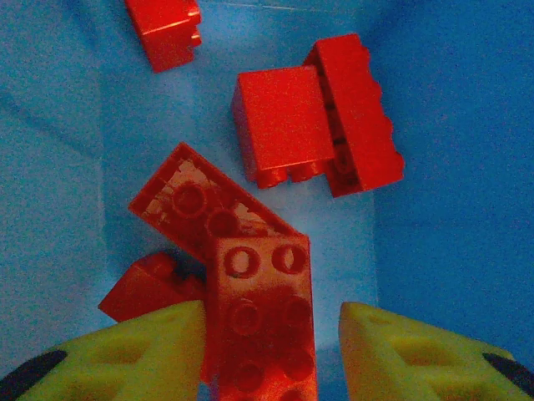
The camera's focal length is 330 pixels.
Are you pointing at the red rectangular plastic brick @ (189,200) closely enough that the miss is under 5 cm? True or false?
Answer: True.
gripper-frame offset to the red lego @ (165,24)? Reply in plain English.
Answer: 4.0 cm left, 7.6 cm up and 6.9 cm forward in the hand's frame.
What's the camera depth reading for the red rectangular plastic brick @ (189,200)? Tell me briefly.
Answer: Looks like 12.6 cm.
